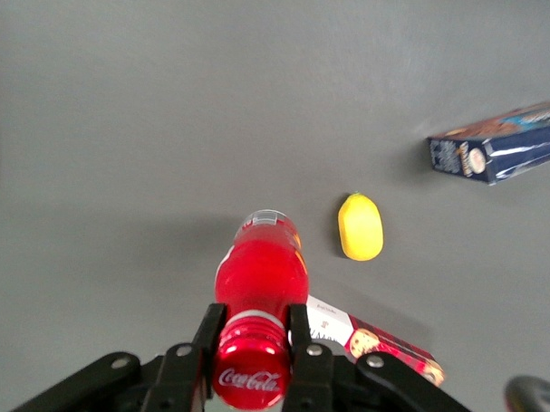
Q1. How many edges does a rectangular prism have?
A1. Twelve edges

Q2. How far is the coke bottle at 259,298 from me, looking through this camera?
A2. 0.15 m

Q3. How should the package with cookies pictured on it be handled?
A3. It should be gripped gently, without squeezing, so that its contents are not crushed.

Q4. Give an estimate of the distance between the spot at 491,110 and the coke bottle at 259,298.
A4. 0.42 m

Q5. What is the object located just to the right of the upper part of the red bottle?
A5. It is a yellow lemon.

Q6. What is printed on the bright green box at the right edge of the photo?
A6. The box at the right edge is not bright green; it is mainly dark blue.

